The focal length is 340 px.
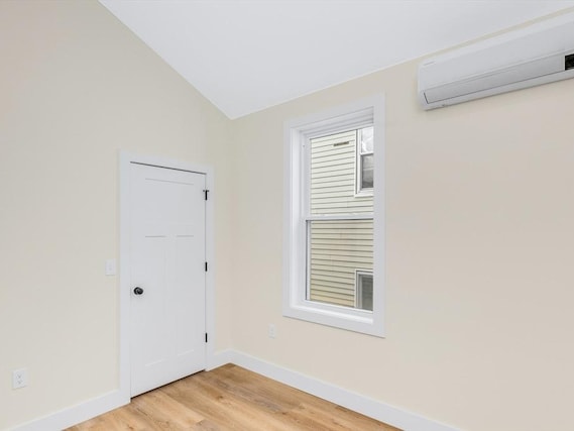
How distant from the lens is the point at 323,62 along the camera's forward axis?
2708mm

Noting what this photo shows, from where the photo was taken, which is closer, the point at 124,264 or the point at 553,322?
the point at 553,322

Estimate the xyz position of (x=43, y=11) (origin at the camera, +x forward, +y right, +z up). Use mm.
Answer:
(2482, -1717, 1443)

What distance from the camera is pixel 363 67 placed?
8.52ft

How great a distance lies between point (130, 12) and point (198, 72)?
0.68 meters

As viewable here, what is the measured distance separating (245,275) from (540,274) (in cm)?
252

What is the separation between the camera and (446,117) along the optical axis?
7.37 ft

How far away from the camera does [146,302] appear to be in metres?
3.01

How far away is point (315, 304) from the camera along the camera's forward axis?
10.2 ft

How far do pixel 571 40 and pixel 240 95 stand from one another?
101 inches

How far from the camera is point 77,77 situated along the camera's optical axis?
2.64m

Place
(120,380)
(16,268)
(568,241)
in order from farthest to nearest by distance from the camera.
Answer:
(120,380), (16,268), (568,241)

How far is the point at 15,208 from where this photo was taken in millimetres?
2338

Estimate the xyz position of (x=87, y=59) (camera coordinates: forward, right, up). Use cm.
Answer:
(269, -154, 121)

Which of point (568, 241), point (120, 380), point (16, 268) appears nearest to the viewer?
point (568, 241)

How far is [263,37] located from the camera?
8.88 feet

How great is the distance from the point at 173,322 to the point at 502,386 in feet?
8.60

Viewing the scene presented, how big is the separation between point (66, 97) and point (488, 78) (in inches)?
113

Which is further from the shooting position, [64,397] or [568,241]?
[64,397]

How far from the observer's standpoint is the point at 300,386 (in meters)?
3.00

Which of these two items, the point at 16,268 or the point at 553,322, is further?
the point at 16,268

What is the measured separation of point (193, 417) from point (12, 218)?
1883 mm

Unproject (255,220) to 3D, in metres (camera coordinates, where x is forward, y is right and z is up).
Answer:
(3.47, -0.31, -0.05)
